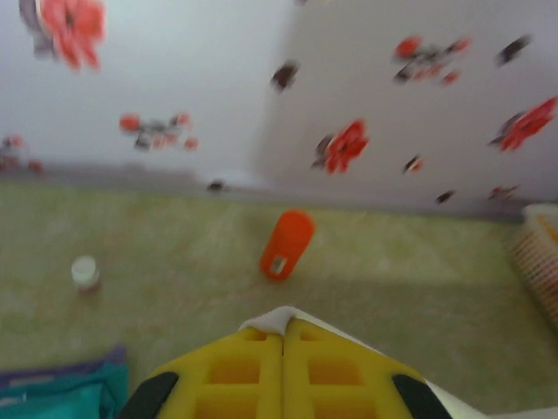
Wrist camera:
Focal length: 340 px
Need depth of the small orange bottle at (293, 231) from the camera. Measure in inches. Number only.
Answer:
17.6
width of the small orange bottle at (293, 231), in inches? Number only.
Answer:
1.9
